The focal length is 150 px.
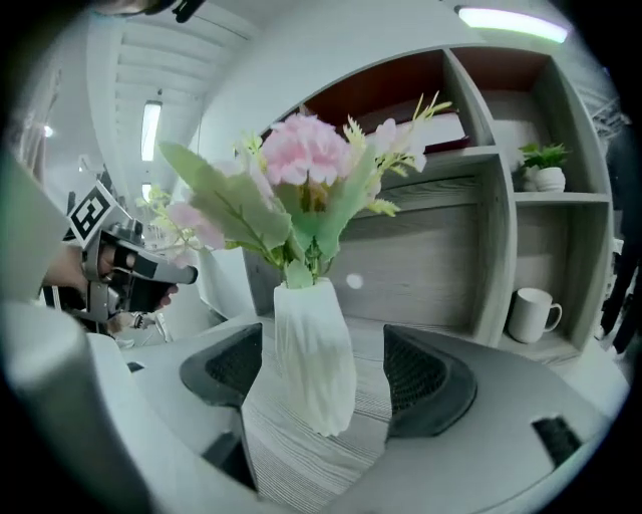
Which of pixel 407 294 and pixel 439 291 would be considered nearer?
pixel 439 291

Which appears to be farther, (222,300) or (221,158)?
(222,300)

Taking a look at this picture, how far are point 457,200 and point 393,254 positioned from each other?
0.603 ft

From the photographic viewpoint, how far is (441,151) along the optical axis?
0.469ft

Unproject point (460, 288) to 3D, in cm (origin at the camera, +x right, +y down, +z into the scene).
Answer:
(31.0, 7.1, 26.1)

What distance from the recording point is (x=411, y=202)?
11.32 inches

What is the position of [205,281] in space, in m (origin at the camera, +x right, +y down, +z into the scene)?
(-1.180, 0.256, 1.318)

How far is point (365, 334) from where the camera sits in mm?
342

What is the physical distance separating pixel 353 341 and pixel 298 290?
0.967 feet

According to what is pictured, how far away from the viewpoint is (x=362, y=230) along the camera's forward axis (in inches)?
14.67

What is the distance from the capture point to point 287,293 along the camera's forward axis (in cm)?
10.8

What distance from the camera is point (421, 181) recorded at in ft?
0.847

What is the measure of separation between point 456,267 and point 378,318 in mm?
236

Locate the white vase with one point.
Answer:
(318, 302)

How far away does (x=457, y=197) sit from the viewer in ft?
0.757

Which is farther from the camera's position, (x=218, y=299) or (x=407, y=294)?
(x=218, y=299)

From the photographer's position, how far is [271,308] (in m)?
0.534

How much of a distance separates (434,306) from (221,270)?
47.96 inches
